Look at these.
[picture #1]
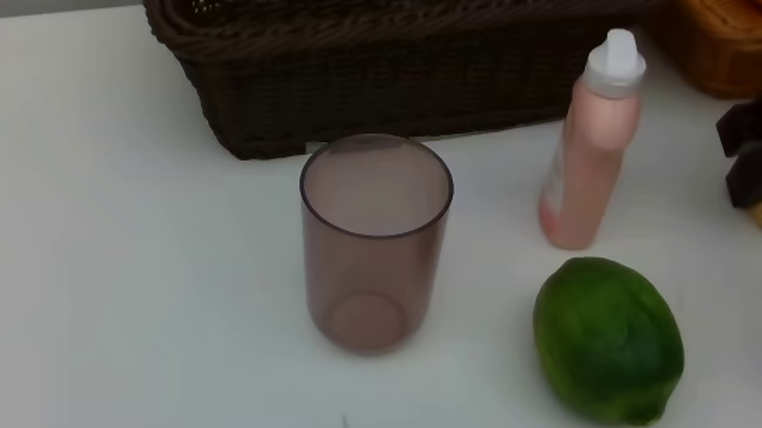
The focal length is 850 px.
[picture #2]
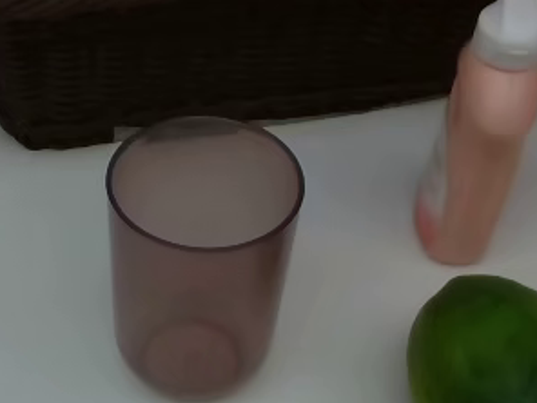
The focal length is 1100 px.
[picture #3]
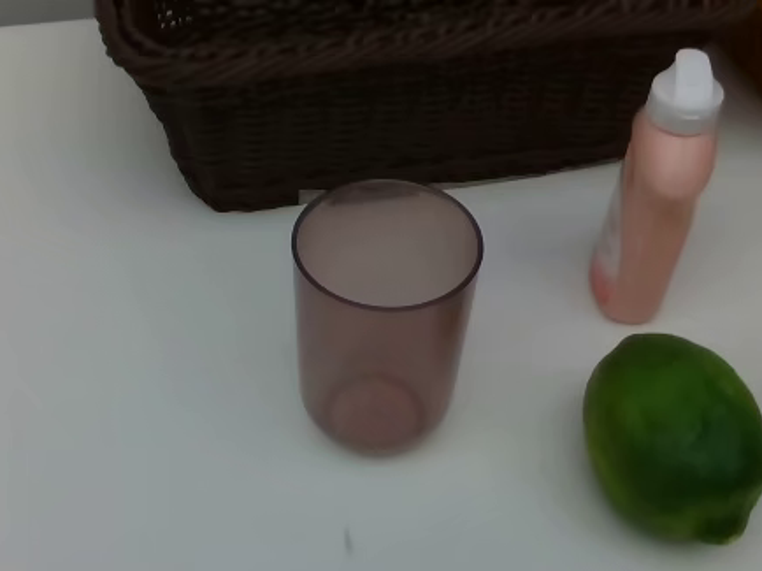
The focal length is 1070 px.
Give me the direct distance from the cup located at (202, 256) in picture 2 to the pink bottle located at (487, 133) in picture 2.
14.4 cm
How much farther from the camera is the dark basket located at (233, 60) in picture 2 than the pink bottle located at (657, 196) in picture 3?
7.5 cm
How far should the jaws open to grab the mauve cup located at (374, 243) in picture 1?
6.7 cm
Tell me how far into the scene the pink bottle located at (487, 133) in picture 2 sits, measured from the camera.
44.9 cm
